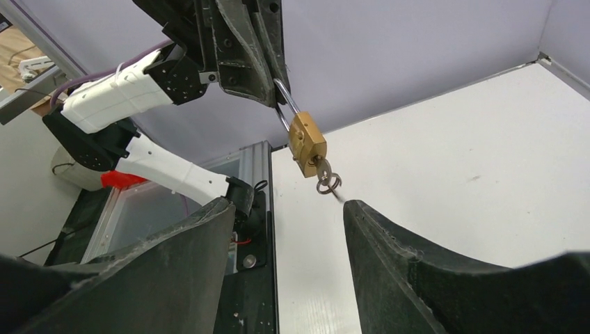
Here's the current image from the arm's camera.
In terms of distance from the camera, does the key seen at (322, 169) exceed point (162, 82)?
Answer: no
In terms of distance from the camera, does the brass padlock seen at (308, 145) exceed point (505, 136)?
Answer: no
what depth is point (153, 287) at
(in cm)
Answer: 6.5 cm
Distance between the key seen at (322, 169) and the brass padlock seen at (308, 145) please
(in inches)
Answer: 0.7 in
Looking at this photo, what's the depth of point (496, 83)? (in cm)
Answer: 71.6 cm
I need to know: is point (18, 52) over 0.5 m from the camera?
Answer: yes
